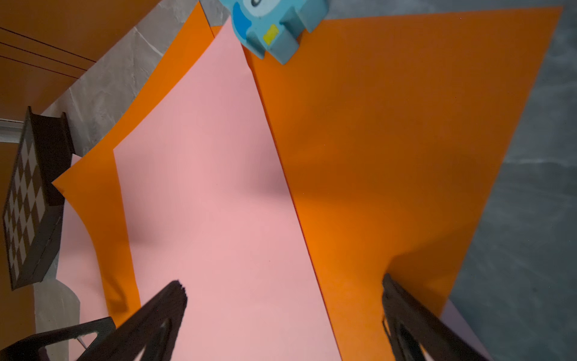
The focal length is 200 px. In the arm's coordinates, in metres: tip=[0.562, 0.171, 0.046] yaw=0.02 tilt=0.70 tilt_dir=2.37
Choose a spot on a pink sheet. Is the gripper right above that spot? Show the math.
Pink sheet: at (203, 188)
Where the gripper would land: (310, 266)
Offset right in the picture ~ -0.094 m
Offset up in the picture ~ 0.042 m
Picture right, in the arm's axes = (cos(yaw), sin(yaw)) = (cos(0.02), sin(0.02)) = (1.000, 0.020)
Picture up, in the arm's axes = (-sin(yaw), cos(yaw)) = (-0.020, 1.000)
Move = offset right * picture right + offset up * picture up = -0.094 * (1.000, 0.020) + 0.042 * (-0.020, 1.000) = (-0.095, 0.040) m
Target = tip + move = (0.562, 0.171) + (-0.095, 0.040) = (0.467, 0.211) m
Length of the move = sqrt((-0.095)**2 + 0.040**2) = 0.103 m
Lined up (within 0.02 m)? 0.103 >= 0.02, so no
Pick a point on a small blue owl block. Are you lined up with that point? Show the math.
Small blue owl block: at (274, 25)
Where the gripper would land: (310, 266)
Offset right in the picture ~ -0.013 m
Offset up in the picture ~ 0.129 m
Picture right, in the arm's axes = (cos(yaw), sin(yaw)) = (cos(0.02), sin(0.02)) = (1.000, 0.020)
Picture up, in the arm's axes = (-sin(yaw), cos(yaw)) = (-0.020, 1.000)
Move = offset right * picture right + offset up * picture up = -0.013 * (1.000, 0.020) + 0.129 * (-0.020, 1.000) = (-0.016, 0.129) m
Target = tip + move = (0.562, 0.171) + (-0.016, 0.129) = (0.546, 0.300) m
Length of the move = sqrt((-0.016)**2 + 0.129**2) = 0.130 m
Lined up (within 0.02 m)? 0.130 >= 0.02, so no
